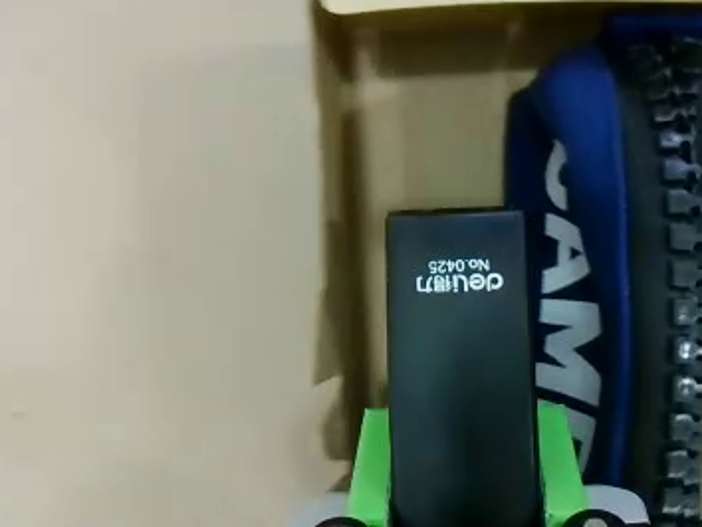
point 675,153 distance to camera: 150 mm
point 595,250 or point 189,381 farther away: Point 189,381
3D distance between point 381,494 and point 189,381: 167 mm
point 195,159 camera range: 263 mm
nearest pick (point 381,494, point 302,331): Point 381,494
camera-to-point 114,137 distance: 266 mm
point 595,250 → point 675,153 length: 30 mm
